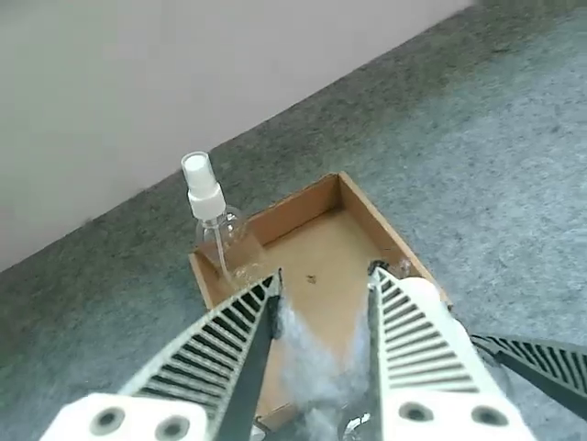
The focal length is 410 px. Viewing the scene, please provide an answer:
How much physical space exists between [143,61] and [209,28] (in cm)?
7.1

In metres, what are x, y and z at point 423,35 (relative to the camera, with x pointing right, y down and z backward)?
(0.162, -0.230, -0.517)

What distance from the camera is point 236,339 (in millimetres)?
105

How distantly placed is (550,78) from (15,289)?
0.599 m

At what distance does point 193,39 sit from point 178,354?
37.2cm

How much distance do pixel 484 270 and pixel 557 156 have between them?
13.7 centimetres

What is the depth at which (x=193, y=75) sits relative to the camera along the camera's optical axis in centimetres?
42.4

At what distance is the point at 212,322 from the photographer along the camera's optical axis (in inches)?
4.30

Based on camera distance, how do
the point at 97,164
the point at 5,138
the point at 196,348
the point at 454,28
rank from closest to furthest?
1. the point at 196,348
2. the point at 5,138
3. the point at 97,164
4. the point at 454,28

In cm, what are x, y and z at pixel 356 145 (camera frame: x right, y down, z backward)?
(6.7, -7.9, -43.9)

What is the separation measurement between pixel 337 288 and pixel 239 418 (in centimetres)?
25.9

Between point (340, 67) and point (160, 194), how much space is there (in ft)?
0.873

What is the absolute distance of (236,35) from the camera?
42.0cm

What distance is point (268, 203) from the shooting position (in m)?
0.421

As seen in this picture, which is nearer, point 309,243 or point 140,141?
point 309,243

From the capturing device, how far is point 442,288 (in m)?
0.328

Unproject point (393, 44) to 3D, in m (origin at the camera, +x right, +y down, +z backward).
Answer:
(0.128, -0.224, -0.530)

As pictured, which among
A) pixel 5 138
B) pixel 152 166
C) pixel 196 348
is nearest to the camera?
pixel 196 348

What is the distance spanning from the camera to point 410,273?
310mm

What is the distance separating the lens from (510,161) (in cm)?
38.3

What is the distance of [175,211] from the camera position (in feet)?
1.461

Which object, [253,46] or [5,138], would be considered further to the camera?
[253,46]

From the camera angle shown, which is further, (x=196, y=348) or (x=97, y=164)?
(x=97, y=164)
